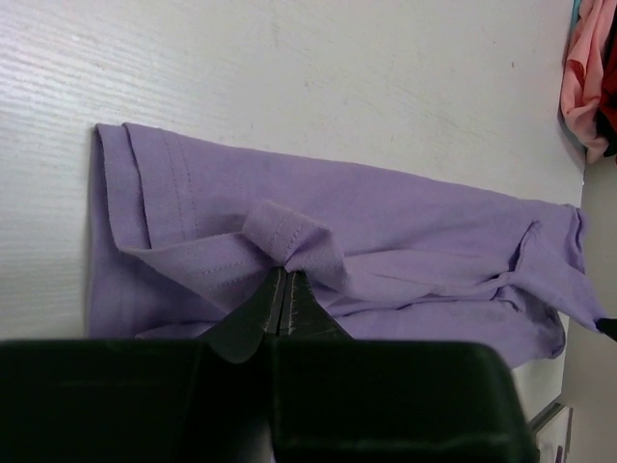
Between the lavender cloth at pixel [386, 222] and pixel [255, 253], the distance is 142 millimetres.
Measured from the camera, the lavender cloth at pixel [386, 222] is 272 millimetres away.
The depth of pixel [24, 127] is 135 millimetres.
